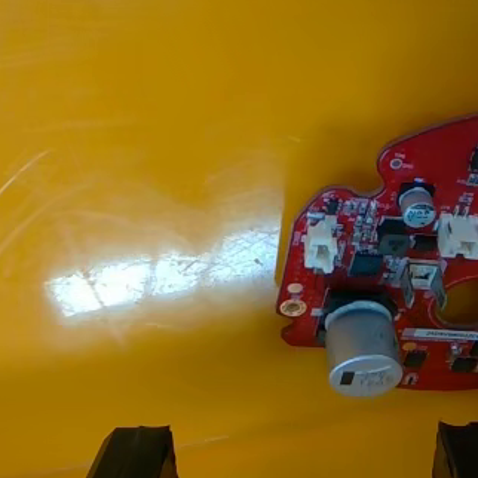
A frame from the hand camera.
- true width of the silver cylindrical component near (361,349): 15 millimetres.
- the silver cylindrical component near (361,349) depth estimate: 121 millimetres.
